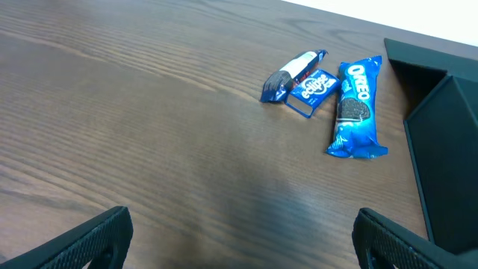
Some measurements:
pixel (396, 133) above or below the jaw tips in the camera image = Above.
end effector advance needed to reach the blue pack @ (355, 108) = 7.2 in.
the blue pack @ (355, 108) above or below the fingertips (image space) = Above.
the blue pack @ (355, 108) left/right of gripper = Right.
